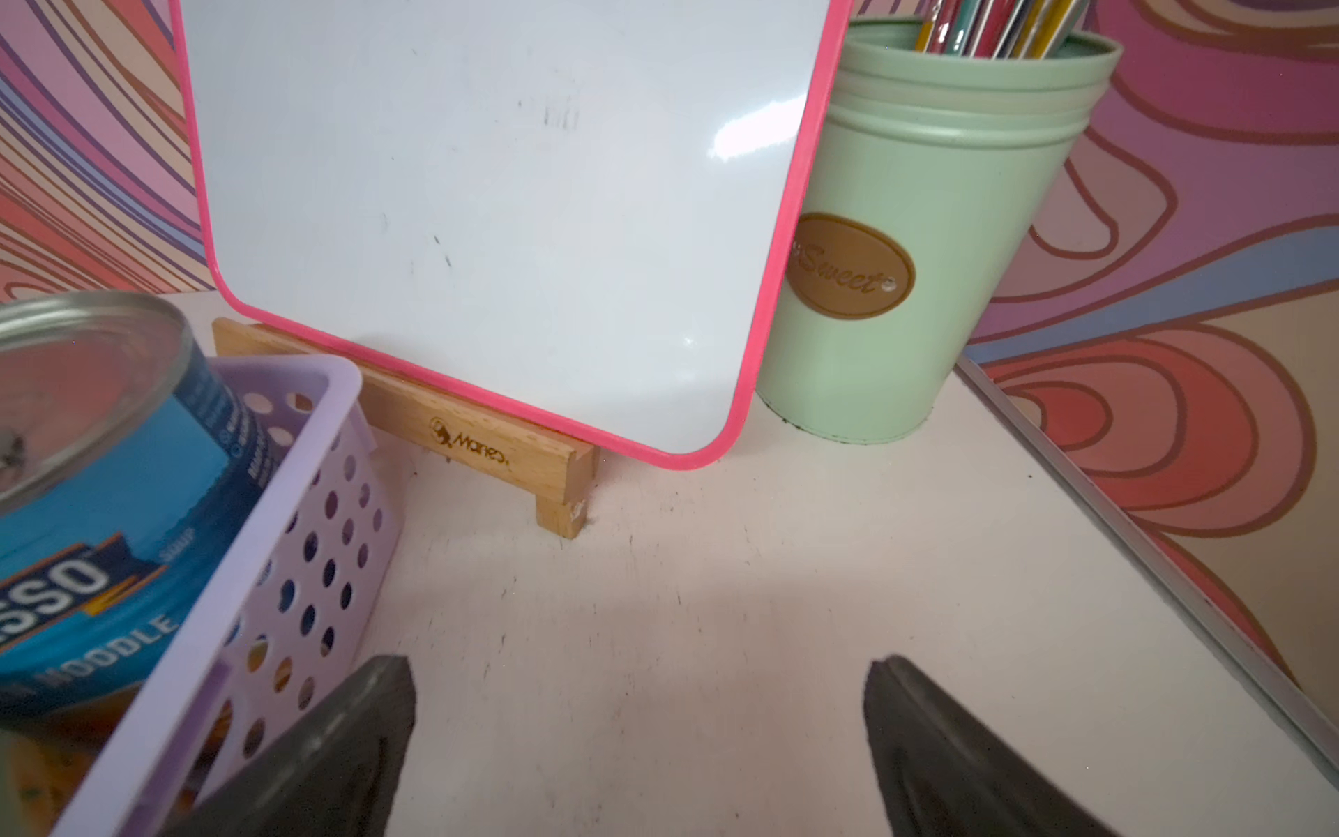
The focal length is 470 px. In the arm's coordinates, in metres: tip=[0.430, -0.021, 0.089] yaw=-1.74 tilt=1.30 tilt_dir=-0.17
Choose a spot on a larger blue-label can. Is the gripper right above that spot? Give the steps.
Larger blue-label can: pixel (109, 493)
Going straight down, the gripper lands at: (642, 786)
Gap right in the image: about -0.114 m
Gap up in the image: about 0.024 m
Image right, in the arm's axes = (cos(yaw), sin(yaw)) = (cos(-1.74), sin(-1.74)) = (-0.168, -0.986)
Image up, in the arm's axes = (-sin(yaw), cos(yaw)) = (0.986, -0.168)
Move = gap right * image right + gap up * image up = -0.114 * (-0.168, -0.986) + 0.024 * (0.986, -0.168) = (0.043, 0.108) m
Target = tip + move = (0.430, -0.021) + (0.043, 0.108) = (0.473, 0.087) m
Length of the move = sqrt(0.043^2 + 0.108^2) = 0.116 m
Lined up (within 0.02 m)? 0.116 >= 0.02, so no
